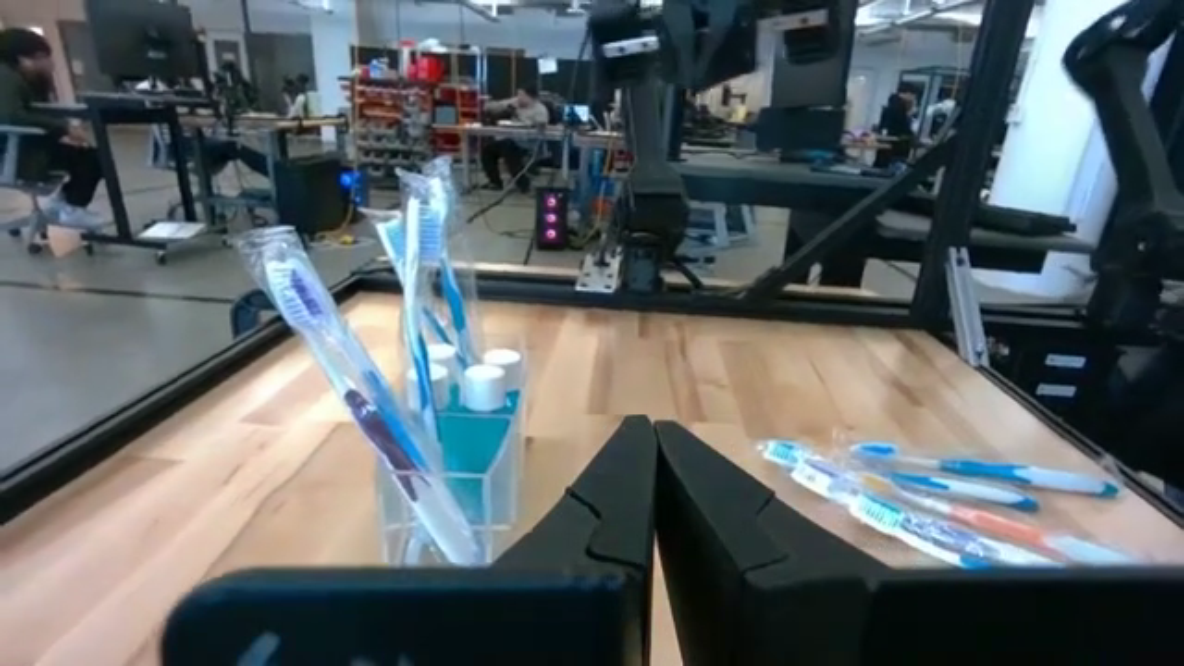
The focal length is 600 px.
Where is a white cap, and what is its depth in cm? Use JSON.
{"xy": [483, 376], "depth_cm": 34.3}
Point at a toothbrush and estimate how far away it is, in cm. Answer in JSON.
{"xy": [1025, 474], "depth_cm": 45.2}
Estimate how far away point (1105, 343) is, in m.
0.75
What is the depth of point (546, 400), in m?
0.54
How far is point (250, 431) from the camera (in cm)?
46.1
